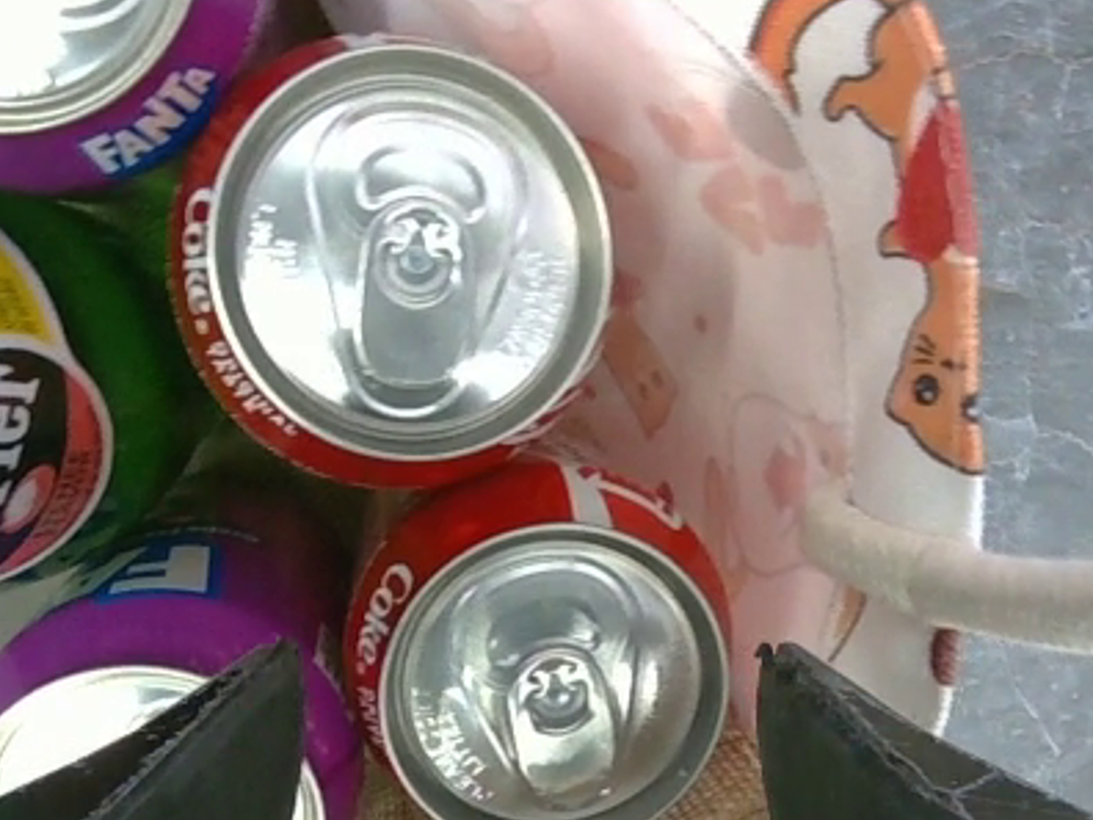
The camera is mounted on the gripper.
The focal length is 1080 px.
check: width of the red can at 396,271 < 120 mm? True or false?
true

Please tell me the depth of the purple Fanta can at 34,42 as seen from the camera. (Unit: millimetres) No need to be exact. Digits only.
132

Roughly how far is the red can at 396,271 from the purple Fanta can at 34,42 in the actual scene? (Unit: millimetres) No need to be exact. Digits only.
52

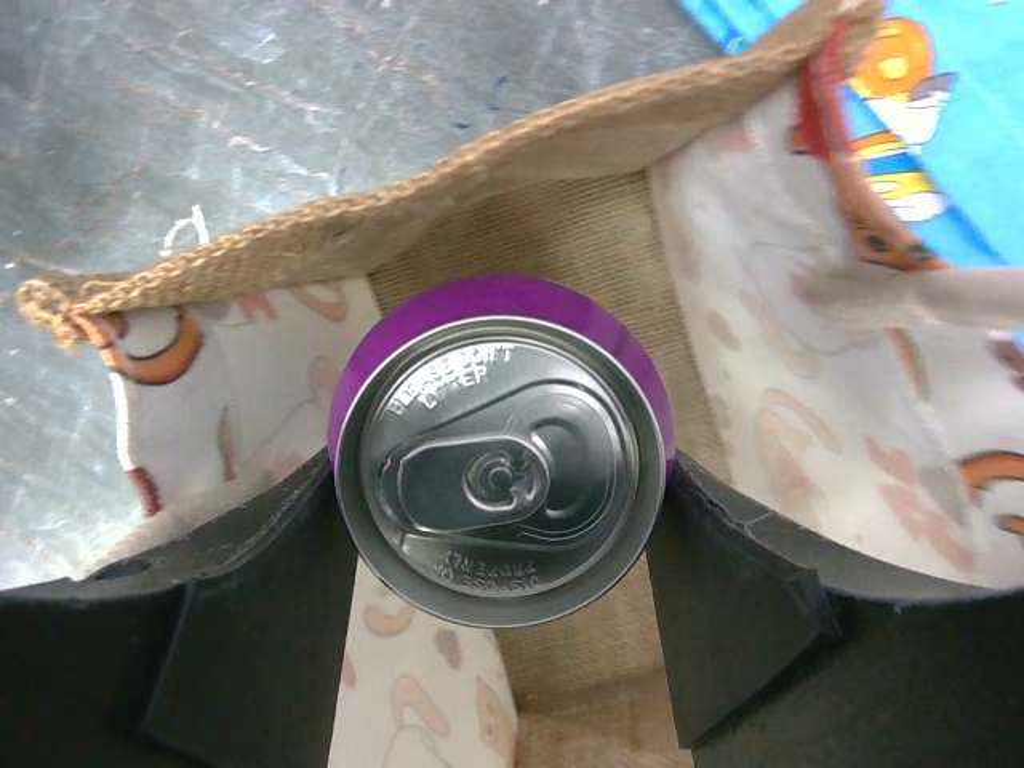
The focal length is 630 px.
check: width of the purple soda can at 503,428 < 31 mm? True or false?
false

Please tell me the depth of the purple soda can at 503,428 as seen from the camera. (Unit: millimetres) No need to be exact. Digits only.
110

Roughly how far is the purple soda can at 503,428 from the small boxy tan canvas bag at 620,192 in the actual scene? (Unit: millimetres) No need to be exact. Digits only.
126

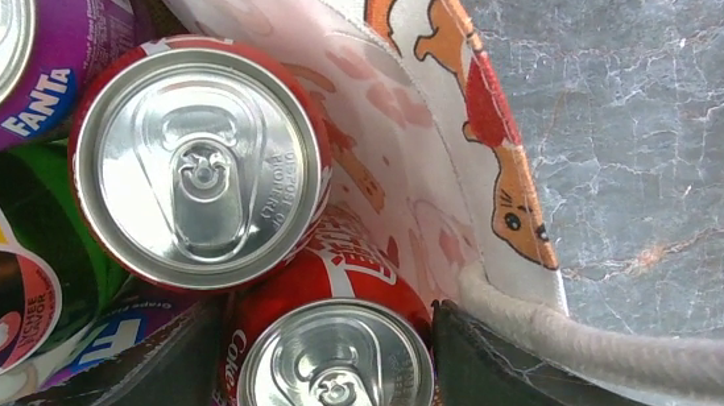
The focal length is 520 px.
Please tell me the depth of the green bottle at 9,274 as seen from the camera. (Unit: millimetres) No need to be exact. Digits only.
115

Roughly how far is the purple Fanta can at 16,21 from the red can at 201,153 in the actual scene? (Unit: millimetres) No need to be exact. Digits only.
46

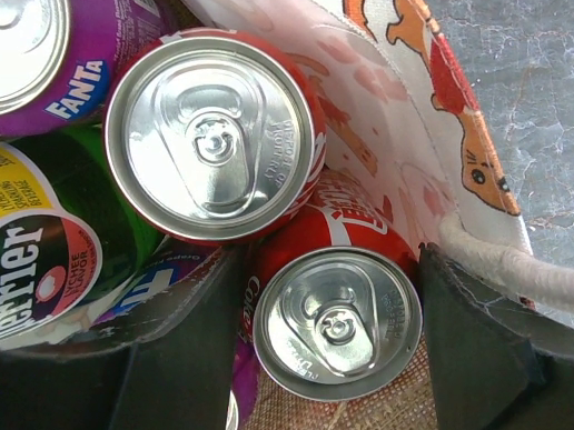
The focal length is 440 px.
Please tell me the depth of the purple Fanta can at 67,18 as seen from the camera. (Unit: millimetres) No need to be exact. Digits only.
108

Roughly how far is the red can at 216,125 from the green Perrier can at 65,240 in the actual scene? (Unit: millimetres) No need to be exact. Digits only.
53

